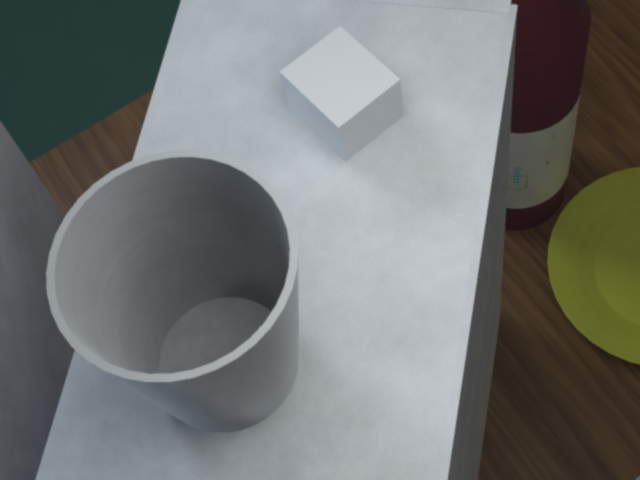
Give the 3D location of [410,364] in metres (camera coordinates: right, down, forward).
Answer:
(0.039, 0.053, 0.486)

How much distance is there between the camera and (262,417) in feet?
1.57

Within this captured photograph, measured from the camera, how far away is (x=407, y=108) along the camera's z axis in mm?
544

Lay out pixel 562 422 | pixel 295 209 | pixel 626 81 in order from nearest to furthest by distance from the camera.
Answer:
pixel 295 209, pixel 562 422, pixel 626 81

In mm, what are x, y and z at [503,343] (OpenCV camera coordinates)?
(147, 83, 912)

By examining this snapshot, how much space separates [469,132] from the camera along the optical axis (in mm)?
534

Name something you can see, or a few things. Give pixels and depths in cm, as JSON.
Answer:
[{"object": "cup", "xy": [183, 286], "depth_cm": 49.2}]

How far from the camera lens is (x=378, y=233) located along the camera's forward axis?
51.6 cm

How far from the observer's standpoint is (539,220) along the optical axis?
3.107 ft

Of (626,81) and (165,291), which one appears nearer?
(165,291)

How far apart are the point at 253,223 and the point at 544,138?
43.3 cm

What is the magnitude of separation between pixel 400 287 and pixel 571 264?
1.483 feet

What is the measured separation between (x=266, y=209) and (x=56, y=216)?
413 millimetres

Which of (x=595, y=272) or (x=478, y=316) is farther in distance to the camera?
(x=595, y=272)

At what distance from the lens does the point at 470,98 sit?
0.54 m

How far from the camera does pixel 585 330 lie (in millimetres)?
889

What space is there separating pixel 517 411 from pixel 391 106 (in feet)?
1.40

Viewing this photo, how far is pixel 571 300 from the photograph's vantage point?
0.91 meters
